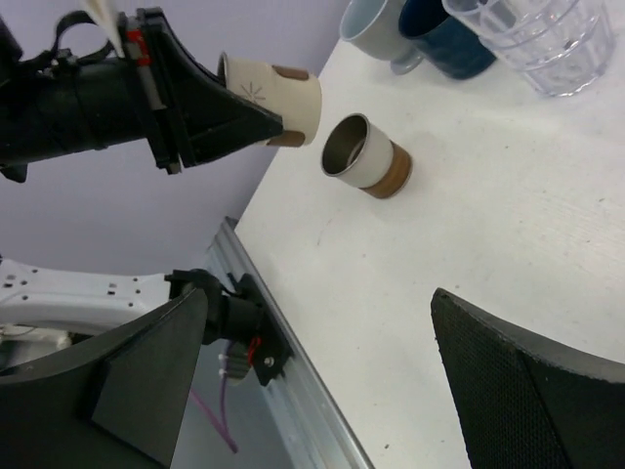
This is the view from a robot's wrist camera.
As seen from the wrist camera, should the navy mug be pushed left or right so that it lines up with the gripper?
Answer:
Left.
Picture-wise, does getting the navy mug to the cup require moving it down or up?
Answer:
Down.
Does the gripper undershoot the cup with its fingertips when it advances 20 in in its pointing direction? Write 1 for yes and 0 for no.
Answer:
0
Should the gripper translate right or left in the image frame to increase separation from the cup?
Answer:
Left.
